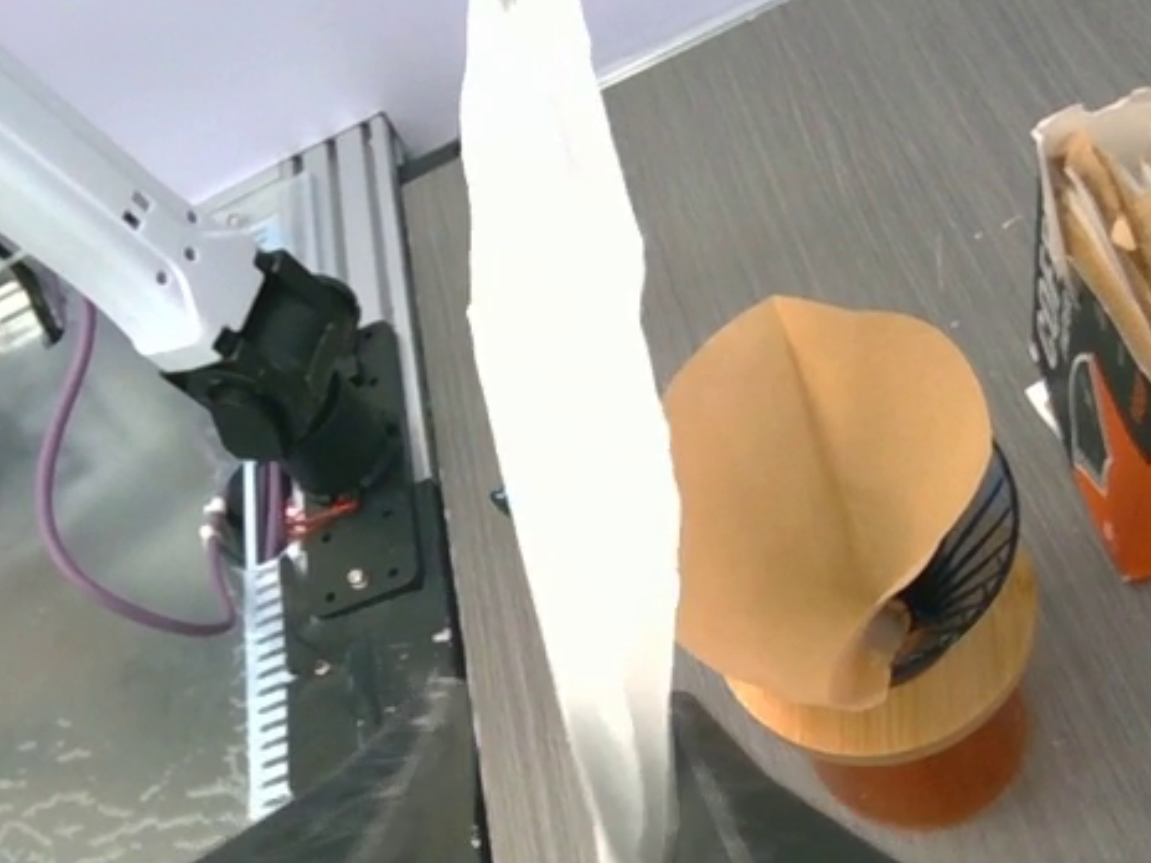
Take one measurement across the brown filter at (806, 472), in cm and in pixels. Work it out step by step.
True span ≈ 10.4 cm
Endpoints: (719, 670), (878, 312)
Span in pixels = sqrt((878 - 719)^2 + (670 - 312)^2) = 392 px
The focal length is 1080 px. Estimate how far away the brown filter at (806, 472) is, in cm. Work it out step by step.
Distance from the camera = focal length * true span / span in pixels = 1080 * 10.4 / 392 = 28.7 cm
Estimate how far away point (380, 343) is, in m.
0.674
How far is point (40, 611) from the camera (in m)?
0.698
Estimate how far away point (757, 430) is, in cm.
31.1
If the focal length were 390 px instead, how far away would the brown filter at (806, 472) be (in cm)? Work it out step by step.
Distance from the camera = focal length * true span / span in pixels = 390 * 10.4 / 392 = 10.3 cm
